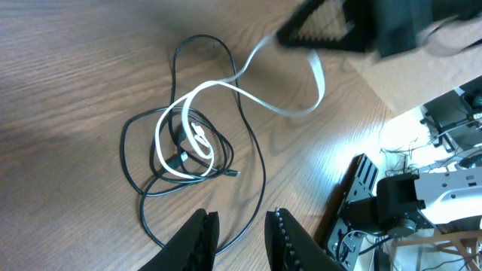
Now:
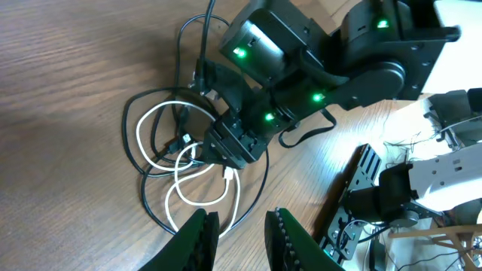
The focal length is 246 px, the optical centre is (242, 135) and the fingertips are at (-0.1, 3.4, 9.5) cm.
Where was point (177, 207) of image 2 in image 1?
[176, 226]
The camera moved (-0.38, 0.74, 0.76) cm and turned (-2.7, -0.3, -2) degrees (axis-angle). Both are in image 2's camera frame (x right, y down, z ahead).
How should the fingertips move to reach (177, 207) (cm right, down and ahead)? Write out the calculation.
In image 1: (176, 226)
Lens distortion: small
Without the rotation = (176, 226) rotated by (2.7, 0.3, 2) degrees = (176, 211)
Shift in y = 211 - 207 = 4 px, too small to triangulate
Depth ≈ 33.3 cm
Right of the camera = (x - centre x) · depth / focal length = (177 - 242) · 33.3 / 246 = -8.8 cm
Down from the camera = (y - centre y) · depth / focal length = (207 - 135) · 33.3 / 246 = 9.7 cm
Offset = (right, down, depth) - fingertips = (-8.8, 9.7, 33.3) - (-0.1, 3.4, 9.5) = (-8.7, 6.3, 23.8) cm
Would closing now pinch that exact spot? no
